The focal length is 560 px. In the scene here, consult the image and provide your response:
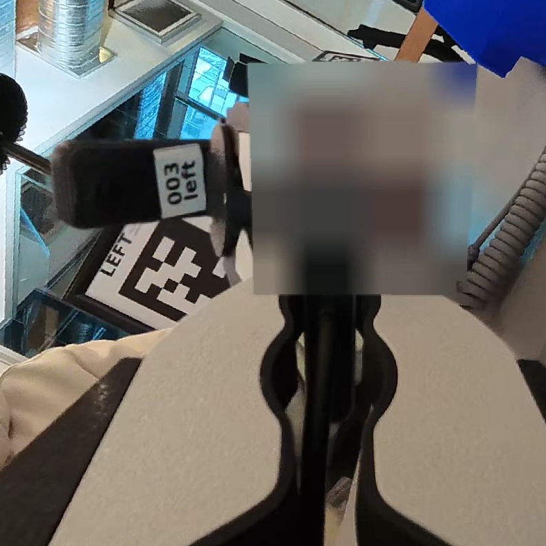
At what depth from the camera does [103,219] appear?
0.31 m

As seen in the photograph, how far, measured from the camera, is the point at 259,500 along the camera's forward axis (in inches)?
2.71

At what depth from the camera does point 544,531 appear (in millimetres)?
62

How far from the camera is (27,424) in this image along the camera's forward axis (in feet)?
1.61
